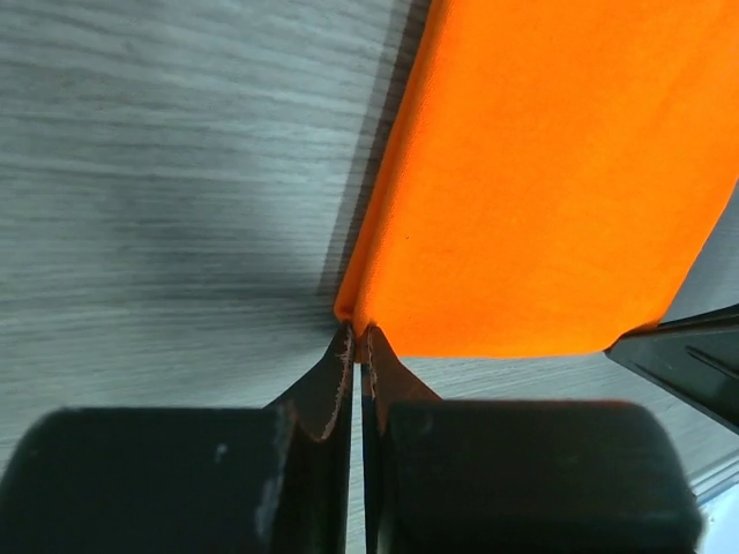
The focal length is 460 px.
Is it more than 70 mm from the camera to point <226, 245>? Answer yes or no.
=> yes
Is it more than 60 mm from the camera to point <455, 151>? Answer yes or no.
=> yes
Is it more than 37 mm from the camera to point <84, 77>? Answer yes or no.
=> yes
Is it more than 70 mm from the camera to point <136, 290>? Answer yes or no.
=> yes
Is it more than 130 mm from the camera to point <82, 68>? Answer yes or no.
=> no
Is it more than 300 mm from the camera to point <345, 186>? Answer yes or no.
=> no
